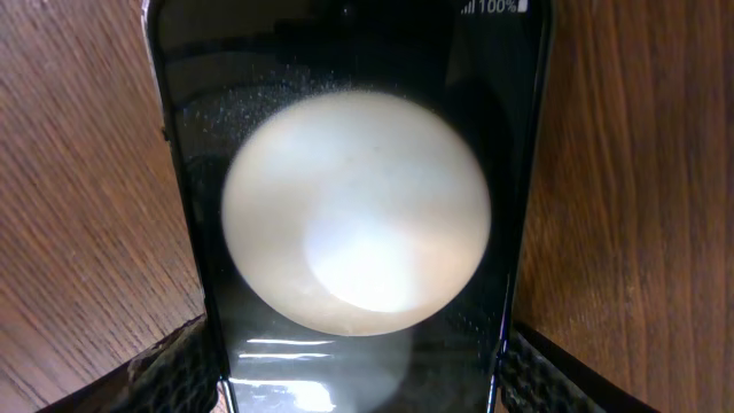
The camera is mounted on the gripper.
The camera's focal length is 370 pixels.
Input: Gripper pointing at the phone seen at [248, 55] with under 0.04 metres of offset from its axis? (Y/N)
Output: N
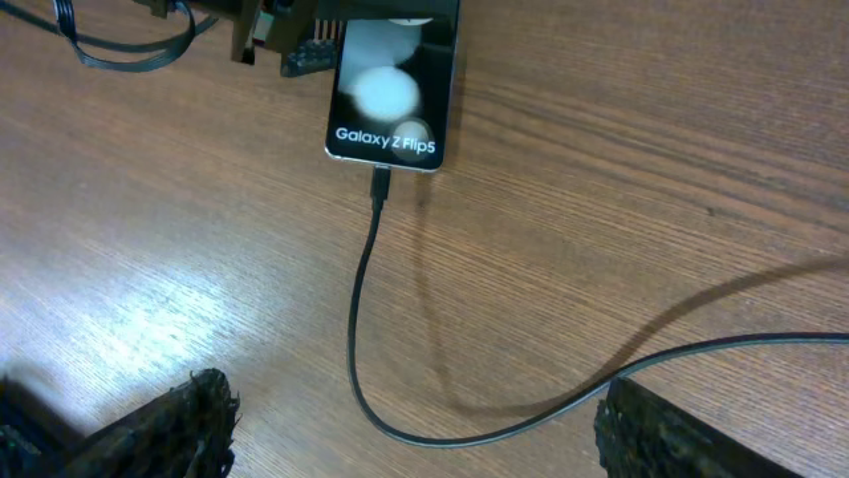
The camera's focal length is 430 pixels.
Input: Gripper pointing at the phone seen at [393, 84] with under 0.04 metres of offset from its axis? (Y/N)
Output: N
